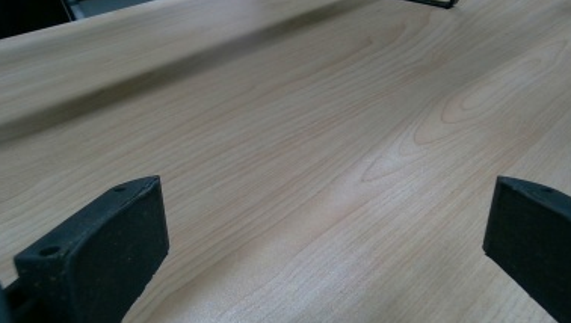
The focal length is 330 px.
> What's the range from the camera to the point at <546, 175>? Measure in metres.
0.162
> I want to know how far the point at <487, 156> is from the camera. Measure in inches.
6.9
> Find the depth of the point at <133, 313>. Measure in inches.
5.0
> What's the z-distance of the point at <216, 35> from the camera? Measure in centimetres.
35.4
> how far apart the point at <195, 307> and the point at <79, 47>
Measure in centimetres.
34.9
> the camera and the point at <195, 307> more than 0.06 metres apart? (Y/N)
Y
